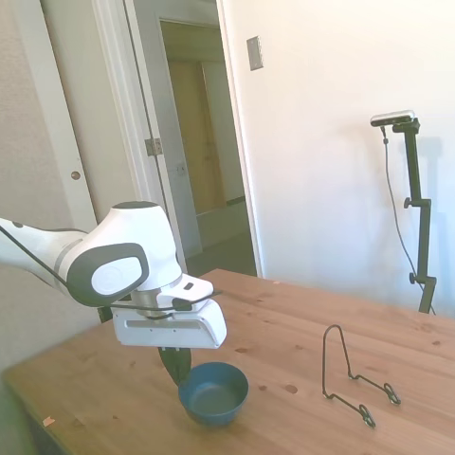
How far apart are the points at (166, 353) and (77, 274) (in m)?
0.24
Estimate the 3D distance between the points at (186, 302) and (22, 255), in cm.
24.3
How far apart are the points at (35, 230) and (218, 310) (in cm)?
30.3
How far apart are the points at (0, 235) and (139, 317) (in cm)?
23.9
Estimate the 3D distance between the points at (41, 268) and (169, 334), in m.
0.22
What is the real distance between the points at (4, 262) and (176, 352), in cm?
29.7
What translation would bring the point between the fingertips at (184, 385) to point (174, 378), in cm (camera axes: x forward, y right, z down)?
-1.5, -1.4, -1.8
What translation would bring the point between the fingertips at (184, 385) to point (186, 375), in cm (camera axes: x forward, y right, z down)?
-1.8, 0.8, -2.5
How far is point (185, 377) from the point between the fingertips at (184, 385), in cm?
3.2
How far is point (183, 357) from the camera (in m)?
0.65
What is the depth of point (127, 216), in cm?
54.3
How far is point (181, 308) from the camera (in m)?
0.58
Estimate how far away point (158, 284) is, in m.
0.58
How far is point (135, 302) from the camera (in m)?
0.60
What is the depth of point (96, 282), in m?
0.49
